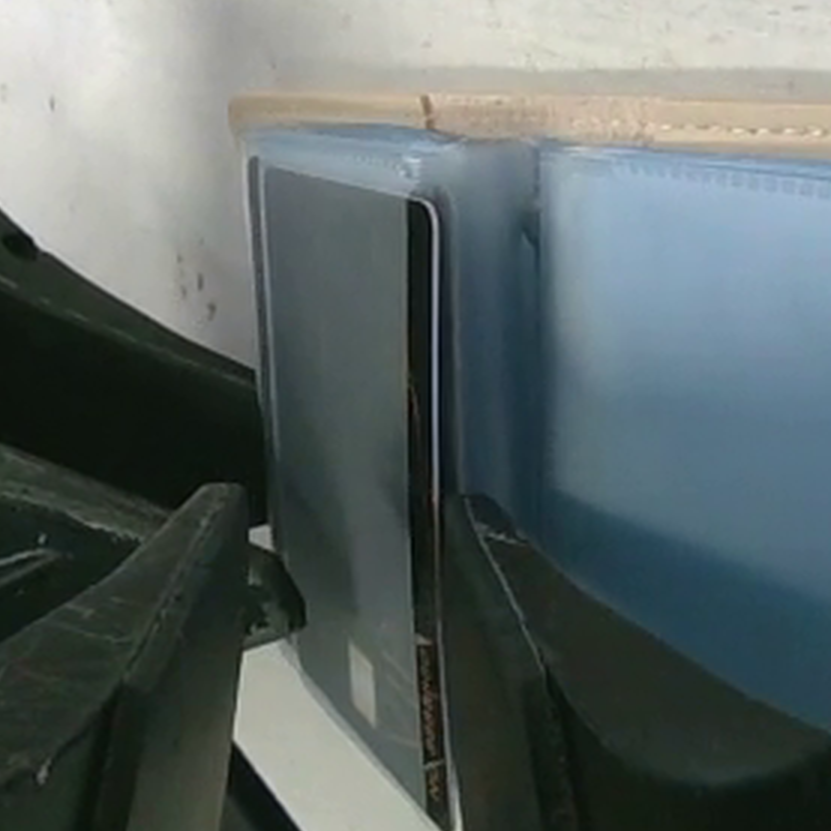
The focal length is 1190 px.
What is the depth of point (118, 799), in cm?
7.1
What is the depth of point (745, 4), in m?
0.127
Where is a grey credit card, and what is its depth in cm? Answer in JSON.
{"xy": [349, 256], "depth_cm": 15.1}
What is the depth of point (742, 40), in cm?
12.8
